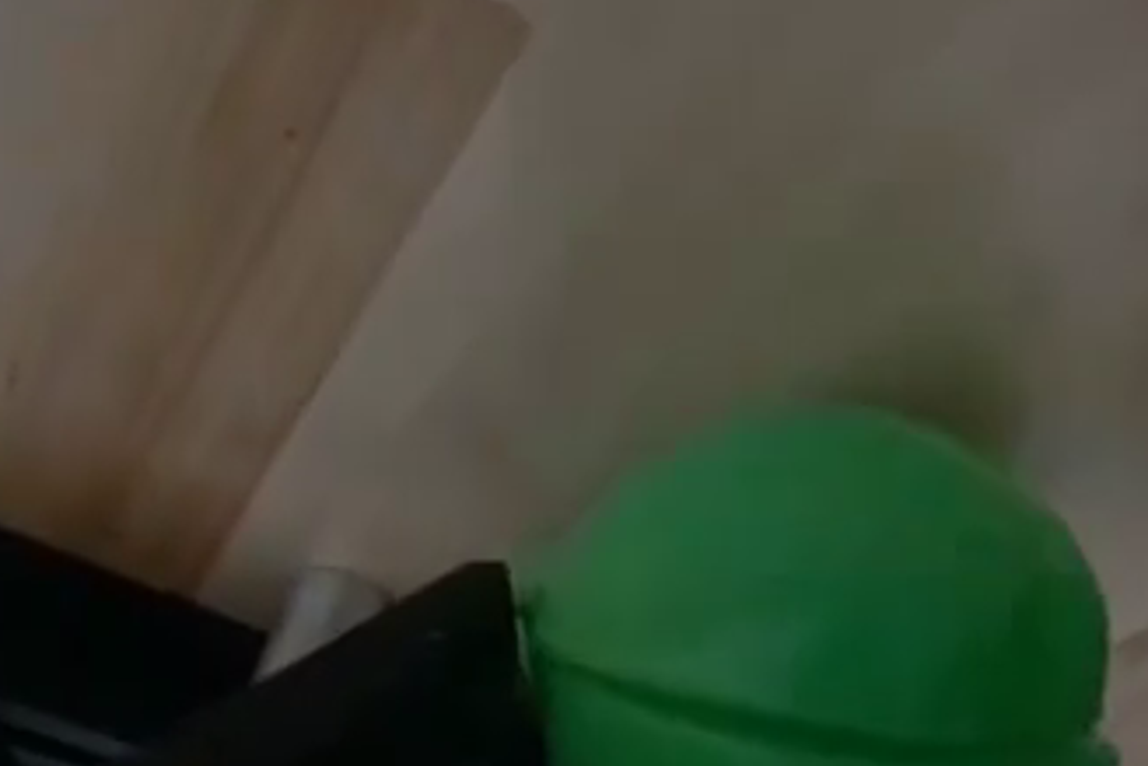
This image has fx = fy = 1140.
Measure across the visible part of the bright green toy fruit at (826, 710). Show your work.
Physical span ≈ 4.5 cm
Edges: (549, 741), (1105, 680)
Span in pixels = sqrt((1105 - 549)^2 + (741 - 680)^2) = 559 px
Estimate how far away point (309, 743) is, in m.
0.07
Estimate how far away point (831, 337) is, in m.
0.11
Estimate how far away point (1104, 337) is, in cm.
10.4
